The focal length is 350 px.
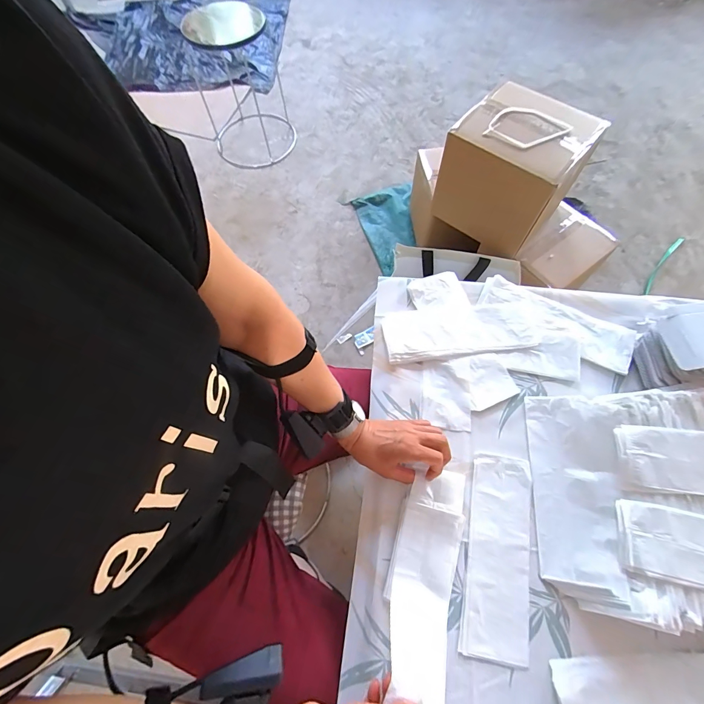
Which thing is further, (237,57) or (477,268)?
(237,57)

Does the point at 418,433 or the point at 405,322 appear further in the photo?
the point at 405,322

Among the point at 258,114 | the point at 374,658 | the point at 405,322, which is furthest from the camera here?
the point at 258,114

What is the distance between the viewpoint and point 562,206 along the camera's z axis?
106.7 centimetres

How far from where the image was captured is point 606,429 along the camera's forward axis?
493 mm

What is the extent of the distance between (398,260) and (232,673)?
958mm

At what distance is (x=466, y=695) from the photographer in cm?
42.9

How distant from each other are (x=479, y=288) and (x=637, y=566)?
1.487ft

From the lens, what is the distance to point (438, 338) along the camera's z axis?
600 millimetres

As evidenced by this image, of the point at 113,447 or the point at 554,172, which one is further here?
the point at 554,172

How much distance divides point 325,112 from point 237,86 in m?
0.425

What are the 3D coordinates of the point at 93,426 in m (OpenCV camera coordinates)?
(-0.132, 0.038, 0.179)

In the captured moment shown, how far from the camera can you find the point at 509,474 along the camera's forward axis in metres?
0.525

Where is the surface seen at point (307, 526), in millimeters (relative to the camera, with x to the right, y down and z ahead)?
(-128, 502, 1012)

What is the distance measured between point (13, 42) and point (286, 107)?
1906 millimetres

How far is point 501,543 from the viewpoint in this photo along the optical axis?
49.3cm

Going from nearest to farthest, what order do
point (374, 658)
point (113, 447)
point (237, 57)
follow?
1. point (113, 447)
2. point (374, 658)
3. point (237, 57)

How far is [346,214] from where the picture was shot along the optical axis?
1426 mm

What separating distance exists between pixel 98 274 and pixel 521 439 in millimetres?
566

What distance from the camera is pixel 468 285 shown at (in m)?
0.660

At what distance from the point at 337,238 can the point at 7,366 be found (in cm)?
132.2

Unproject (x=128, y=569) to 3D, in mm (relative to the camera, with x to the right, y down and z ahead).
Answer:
(-152, 148, 239)

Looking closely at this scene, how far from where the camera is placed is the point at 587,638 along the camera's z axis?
44.9 cm
